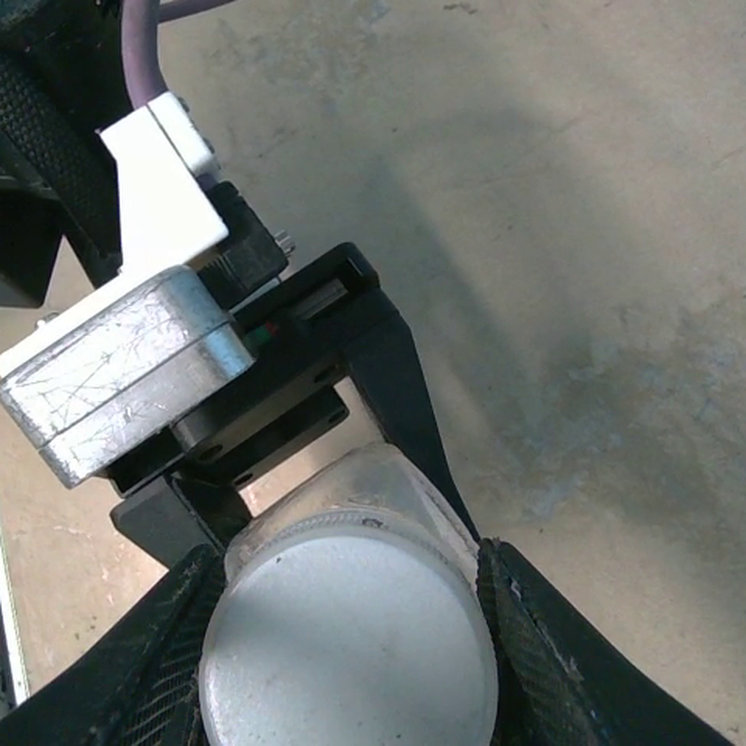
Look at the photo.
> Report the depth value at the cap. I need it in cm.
7.9 centimeters
